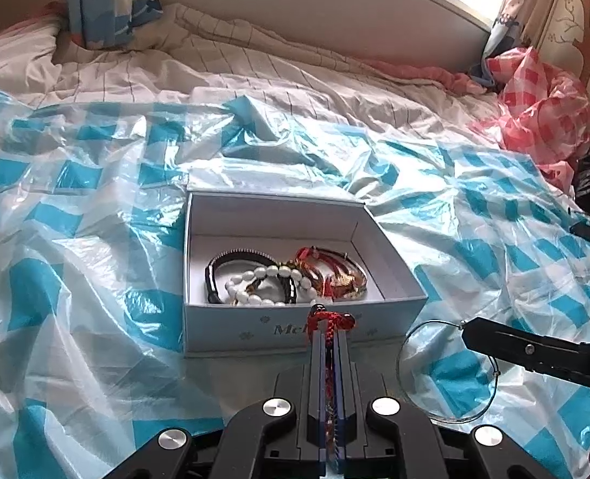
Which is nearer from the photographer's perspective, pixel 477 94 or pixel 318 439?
pixel 318 439

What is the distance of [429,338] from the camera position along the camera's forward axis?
10.32 inches

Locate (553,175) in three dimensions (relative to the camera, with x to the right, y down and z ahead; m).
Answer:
(0.754, -0.202, 0.758)

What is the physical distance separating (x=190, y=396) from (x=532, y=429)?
25.7 centimetres

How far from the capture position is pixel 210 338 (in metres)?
0.205

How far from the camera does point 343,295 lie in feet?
0.908

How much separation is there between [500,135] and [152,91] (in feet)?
3.123

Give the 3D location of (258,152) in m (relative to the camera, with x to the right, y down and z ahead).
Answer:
(-0.055, -0.127, 0.480)

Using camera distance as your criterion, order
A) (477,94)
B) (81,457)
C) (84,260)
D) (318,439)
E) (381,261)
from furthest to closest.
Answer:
(477,94)
(381,261)
(84,260)
(81,457)
(318,439)

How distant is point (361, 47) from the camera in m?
1.035

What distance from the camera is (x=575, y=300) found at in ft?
1.051

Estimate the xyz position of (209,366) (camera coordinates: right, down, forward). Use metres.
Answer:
(-0.057, 0.082, 0.203)

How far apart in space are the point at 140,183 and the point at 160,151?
9.1 cm

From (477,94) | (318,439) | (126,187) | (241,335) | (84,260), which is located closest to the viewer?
(318,439)

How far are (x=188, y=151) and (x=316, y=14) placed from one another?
2.646ft

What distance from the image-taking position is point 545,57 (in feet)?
3.893

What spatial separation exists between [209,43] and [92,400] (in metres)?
0.922

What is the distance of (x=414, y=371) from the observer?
0.239 m

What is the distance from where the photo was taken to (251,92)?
1.887 ft

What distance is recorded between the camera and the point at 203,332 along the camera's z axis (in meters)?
0.201

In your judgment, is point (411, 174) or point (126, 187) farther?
point (411, 174)

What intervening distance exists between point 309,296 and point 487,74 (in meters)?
1.357

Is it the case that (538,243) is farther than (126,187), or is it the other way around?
(538,243)
